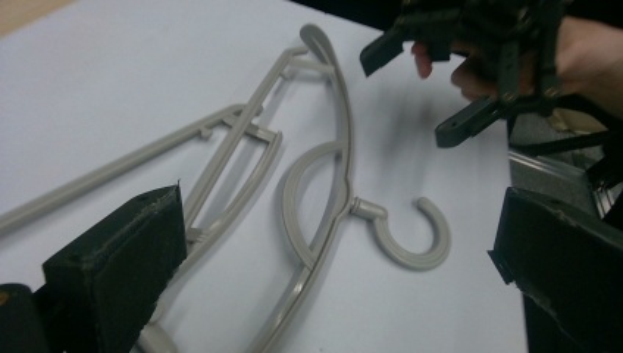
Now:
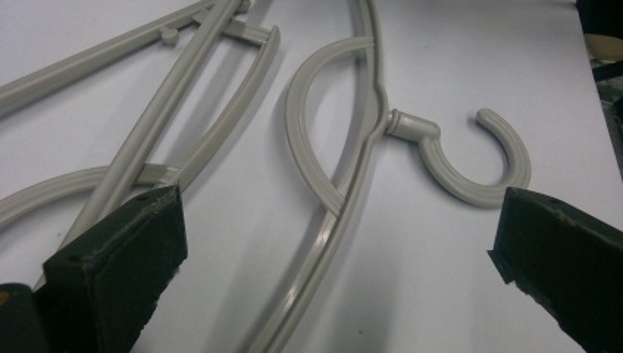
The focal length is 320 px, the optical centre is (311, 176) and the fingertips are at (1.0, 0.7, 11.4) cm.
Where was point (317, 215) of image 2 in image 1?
[297, 271]
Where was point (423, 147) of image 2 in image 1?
[375, 225]
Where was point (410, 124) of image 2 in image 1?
[367, 208]
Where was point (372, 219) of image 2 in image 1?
[335, 276]
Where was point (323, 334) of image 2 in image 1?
[297, 347]
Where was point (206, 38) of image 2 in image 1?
[237, 135]
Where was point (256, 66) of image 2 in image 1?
[266, 157]
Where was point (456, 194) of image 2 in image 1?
[396, 260]
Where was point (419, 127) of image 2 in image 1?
[373, 210]
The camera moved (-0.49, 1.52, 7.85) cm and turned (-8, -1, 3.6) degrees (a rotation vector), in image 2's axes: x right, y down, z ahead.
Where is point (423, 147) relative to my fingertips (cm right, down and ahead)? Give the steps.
Same point in image 1: (375, 225)
Lens distortion: small
With the camera's turn undone = (375, 225) rotated by (8, 1, -3.6) degrees = (382, 176)
Shift in x = 382 − 423 = -41 px
Pixels from centre = 382 − 311 = 71 px
Depth = (focal length × move right − pixels from centre × move ahead) ÷ shift = (320 × (-0.49) − 71 × 7.85) ÷ (-41) = (-156.8 − 557.35) ÷ (-41) = -714.15 ÷ (-41) = 17.4 cm
Right of the camera = (x − centre x) × depth ÷ focal length = (423 − 311) × 17.4 ÷ 320 = 6.1 cm
Down from the camera = (y − centre y) × depth ÷ focal length = (147 − 176) × 17.4 ÷ 320 = -1.6 cm
Offset = (right, down, depth) − fingertips = (6.1, -1.6, 17.4) − (1.0, 0.7, 11.4) = (5.1, -2.3, 6.0) cm
If I closed now, would that point be between the fingertips? no
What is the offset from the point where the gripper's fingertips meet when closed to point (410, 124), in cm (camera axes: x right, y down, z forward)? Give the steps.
Same point in image 1: (367, 208)
Lens distortion: small
With the camera's turn undone = (367, 208) rotated by (8, 1, -3.6) degrees = (373, 160)
Shift in x = 373 − 410 = -37 px
Pixels from centre = 373 − 311 = 62 px
Depth = (focal length × move right − pixels from centre × move ahead) ÷ shift = (320 × (-0.49) − 62 × 7.85) ÷ (-37) = (-156.8 − 486.7) ÷ (-37) = -643.5 ÷ (-37) = 17.4 cm
Right of the camera = (x − centre x) × depth ÷ focal length = (410 − 311) × 17.4 ÷ 320 = 5.4 cm
Down from the camera = (y − centre y) × depth ÷ focal length = (124 − 176) × 17.4 ÷ 320 = -2.8 cm
Offset = (right, down, depth) − fingertips = (5.4, -2.8, 17.4) − (1.0, 0.7, 11.4) = (4.4, -3.5, 6.0) cm
If I closed now, would that point be between the fingertips? no
